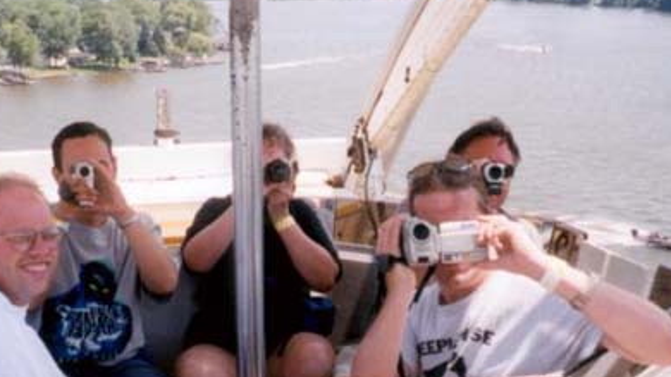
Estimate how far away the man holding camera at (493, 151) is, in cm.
322.7
